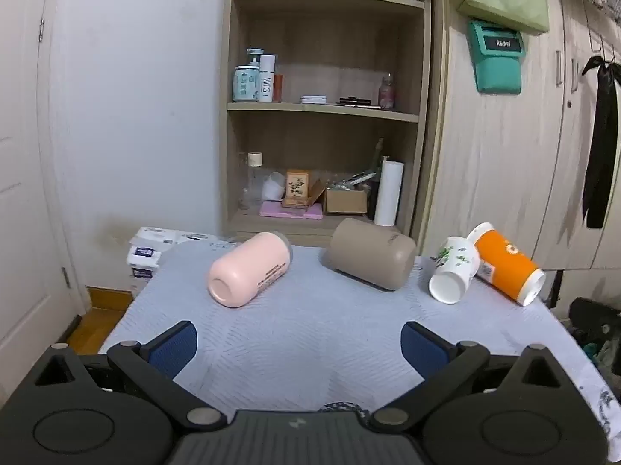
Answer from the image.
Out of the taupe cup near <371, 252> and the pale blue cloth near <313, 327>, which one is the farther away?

taupe cup

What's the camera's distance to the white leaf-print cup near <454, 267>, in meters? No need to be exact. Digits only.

0.37

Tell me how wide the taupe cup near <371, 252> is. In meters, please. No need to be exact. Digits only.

0.08

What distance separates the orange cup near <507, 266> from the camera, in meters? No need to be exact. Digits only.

0.39

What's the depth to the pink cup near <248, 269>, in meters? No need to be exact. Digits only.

0.35

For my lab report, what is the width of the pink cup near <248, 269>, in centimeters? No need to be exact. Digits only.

6

